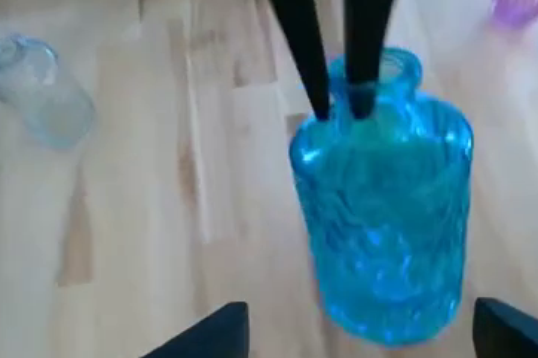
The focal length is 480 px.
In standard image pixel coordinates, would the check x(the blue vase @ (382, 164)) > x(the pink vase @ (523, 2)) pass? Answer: no
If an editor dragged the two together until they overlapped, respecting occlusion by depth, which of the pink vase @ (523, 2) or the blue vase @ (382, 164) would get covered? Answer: the pink vase
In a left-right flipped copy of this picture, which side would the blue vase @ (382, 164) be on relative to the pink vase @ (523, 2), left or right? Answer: right
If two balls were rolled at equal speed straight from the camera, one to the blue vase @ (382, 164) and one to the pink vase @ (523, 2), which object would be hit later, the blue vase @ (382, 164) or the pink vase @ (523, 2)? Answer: the pink vase
